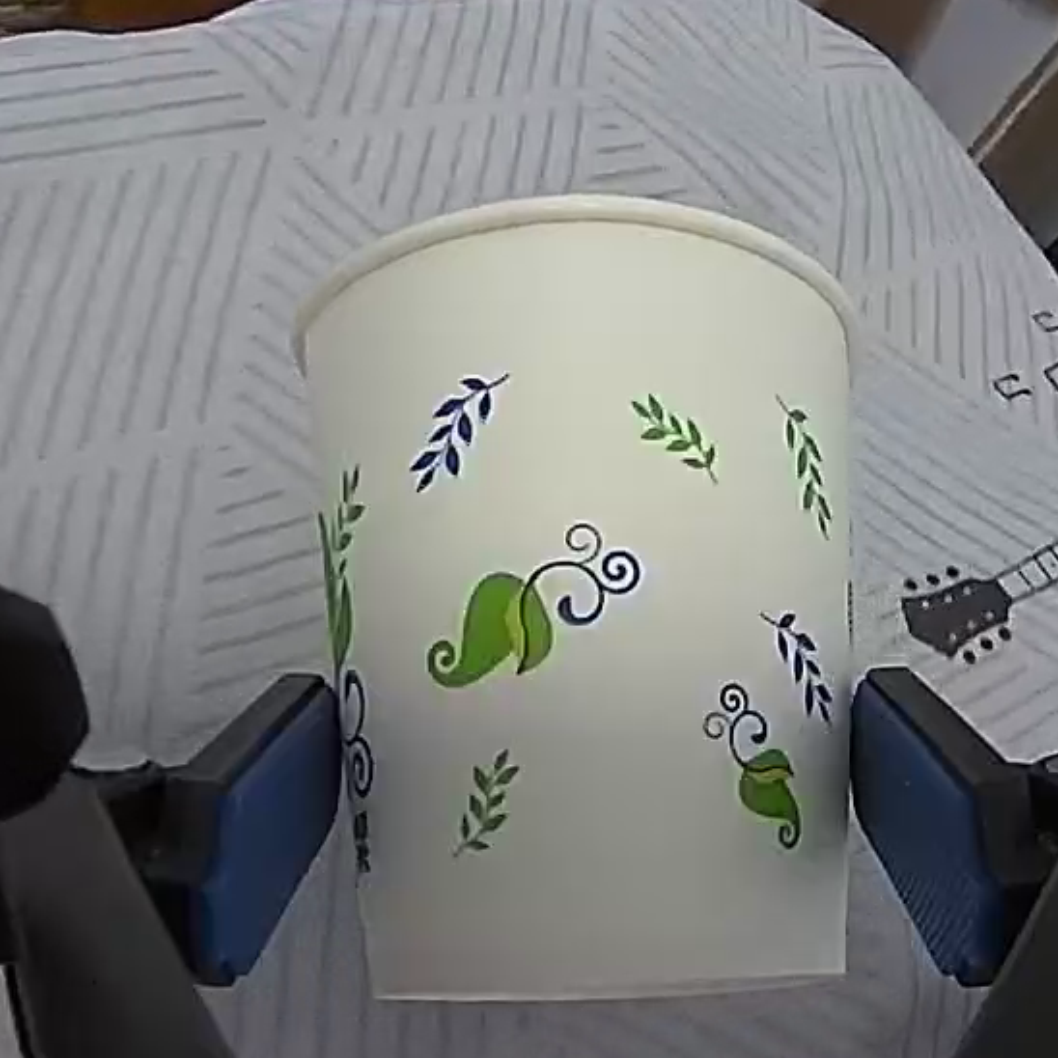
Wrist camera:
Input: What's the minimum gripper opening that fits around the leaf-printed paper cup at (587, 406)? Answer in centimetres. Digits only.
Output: 5.2
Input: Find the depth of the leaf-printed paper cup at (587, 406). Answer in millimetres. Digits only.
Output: 134
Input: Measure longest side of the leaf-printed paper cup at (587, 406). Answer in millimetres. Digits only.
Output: 75
